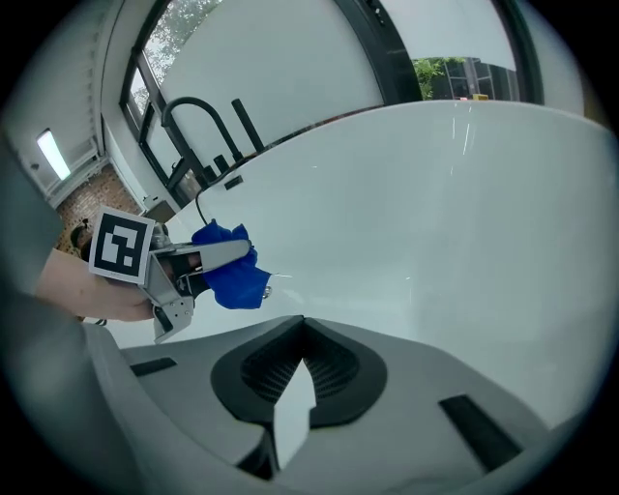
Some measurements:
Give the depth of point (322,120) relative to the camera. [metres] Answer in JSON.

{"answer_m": 0.613}

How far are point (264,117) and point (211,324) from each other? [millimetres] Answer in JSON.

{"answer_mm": 1258}

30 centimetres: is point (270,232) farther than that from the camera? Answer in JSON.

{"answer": true}

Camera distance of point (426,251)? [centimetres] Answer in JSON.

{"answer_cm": 30.3}

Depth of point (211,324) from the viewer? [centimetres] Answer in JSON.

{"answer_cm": 70.5}

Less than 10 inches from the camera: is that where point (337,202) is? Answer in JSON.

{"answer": false}

